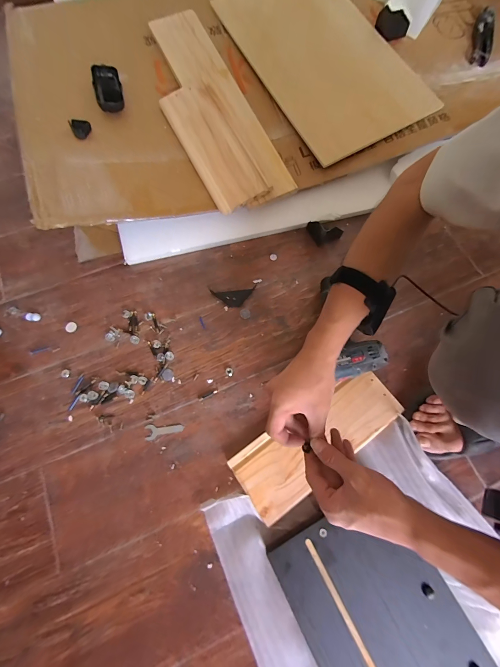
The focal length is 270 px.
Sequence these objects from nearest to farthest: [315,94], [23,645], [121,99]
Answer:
[23,645] → [121,99] → [315,94]

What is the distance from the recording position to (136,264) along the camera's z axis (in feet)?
1.871

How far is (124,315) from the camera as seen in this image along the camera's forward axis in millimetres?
529

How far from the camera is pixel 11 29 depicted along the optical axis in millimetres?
578

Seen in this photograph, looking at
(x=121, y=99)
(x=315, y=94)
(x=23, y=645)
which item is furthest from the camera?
(x=315, y=94)

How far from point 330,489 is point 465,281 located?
0.523m

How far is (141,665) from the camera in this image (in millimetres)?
379

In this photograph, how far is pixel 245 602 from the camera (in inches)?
15.66

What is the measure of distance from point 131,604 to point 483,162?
673 millimetres

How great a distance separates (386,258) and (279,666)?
0.559 meters

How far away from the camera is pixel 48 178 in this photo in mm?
474

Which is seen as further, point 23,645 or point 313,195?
point 313,195

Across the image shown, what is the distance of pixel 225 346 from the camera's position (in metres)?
0.525

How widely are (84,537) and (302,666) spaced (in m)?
0.359

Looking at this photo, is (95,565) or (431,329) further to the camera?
(431,329)

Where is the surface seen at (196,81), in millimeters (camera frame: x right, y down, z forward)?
(-111, -519, 565)

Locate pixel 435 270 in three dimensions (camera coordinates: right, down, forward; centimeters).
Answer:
(39.4, -13.4, 58.0)

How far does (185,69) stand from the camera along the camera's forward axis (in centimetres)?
58.5

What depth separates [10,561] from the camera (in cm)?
40.8

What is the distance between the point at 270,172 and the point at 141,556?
70.5cm

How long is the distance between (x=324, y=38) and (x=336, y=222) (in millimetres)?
412

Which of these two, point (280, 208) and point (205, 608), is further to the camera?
point (280, 208)

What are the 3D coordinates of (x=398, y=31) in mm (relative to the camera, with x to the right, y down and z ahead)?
(321, -652, 590)
